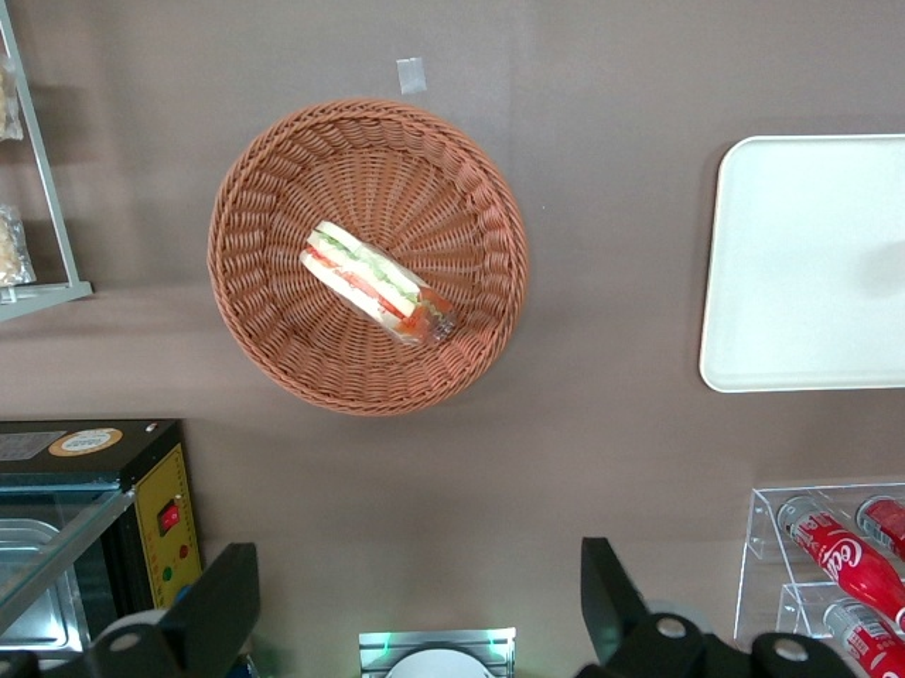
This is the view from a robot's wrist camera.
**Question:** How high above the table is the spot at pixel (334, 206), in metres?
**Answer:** 0.018m

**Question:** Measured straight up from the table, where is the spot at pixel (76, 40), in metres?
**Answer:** 0.000m

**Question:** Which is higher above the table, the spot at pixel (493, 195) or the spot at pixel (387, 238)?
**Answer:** the spot at pixel (493, 195)

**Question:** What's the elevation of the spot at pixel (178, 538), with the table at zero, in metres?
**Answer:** 0.052m

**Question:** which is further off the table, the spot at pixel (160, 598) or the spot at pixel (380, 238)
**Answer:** the spot at pixel (160, 598)

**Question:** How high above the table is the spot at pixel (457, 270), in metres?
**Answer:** 0.016m

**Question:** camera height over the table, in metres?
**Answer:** 0.566m

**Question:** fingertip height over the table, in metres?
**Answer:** 0.423m

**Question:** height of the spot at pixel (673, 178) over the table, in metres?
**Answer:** 0.000m

